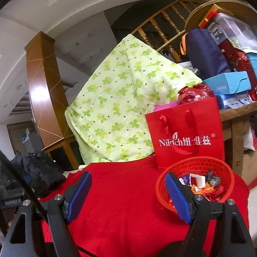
est. distance the red basket at pixel (197, 180) to the point at (141, 207) (m)	0.252
the point at (80, 97) or the red basket at pixel (197, 180) farther away	point at (80, 97)
measured depth of the point at (227, 148) (m)	0.509
